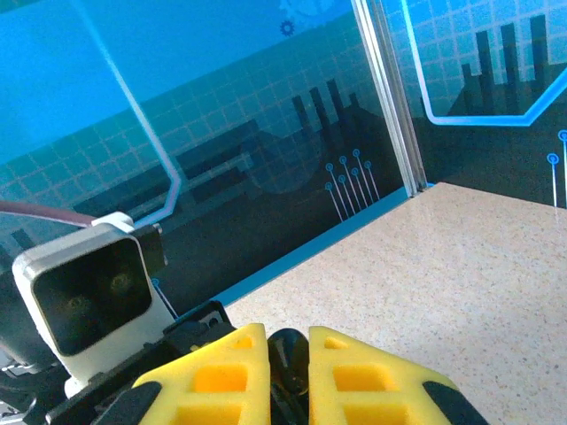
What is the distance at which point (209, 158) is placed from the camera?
689 millimetres

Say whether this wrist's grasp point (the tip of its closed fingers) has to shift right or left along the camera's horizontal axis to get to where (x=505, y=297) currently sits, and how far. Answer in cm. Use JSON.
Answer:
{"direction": "right", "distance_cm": 28.8}

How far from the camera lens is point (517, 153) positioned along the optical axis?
589 mm

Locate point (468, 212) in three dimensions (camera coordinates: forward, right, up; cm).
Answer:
(65.1, 34.6, 0.8)

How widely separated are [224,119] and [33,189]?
359 millimetres

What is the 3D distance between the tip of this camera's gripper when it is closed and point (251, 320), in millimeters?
551

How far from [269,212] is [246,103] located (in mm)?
234

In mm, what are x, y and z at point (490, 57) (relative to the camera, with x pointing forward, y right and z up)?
(553, 331, 255)

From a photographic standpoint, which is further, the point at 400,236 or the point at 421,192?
the point at 421,192

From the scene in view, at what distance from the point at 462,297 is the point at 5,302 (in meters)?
0.50

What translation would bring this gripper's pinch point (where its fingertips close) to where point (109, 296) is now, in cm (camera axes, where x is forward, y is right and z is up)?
(5.3, -7.5, 0.1)

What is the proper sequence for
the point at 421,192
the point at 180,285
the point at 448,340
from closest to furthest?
the point at 448,340, the point at 180,285, the point at 421,192

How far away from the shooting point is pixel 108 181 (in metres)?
0.64

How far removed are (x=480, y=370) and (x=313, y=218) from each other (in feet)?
1.58

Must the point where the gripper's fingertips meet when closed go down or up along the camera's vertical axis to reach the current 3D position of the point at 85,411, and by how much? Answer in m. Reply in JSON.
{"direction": "down", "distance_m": 0.046}

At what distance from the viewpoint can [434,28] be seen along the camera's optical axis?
24.33 inches

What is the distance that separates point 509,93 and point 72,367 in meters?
0.66

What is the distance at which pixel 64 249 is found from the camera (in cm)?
13.5

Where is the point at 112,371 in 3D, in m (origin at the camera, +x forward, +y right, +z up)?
(0.157, -0.079, -0.071)

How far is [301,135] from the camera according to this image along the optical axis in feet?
2.45

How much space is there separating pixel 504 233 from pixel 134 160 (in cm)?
65.7

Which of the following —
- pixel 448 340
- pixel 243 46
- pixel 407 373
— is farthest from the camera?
pixel 243 46

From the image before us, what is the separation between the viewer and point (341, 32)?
72.0 centimetres

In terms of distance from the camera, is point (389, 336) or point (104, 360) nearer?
point (104, 360)

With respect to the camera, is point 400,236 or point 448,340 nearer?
point 448,340

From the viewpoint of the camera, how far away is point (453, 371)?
1.284 feet

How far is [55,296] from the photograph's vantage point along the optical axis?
129 millimetres
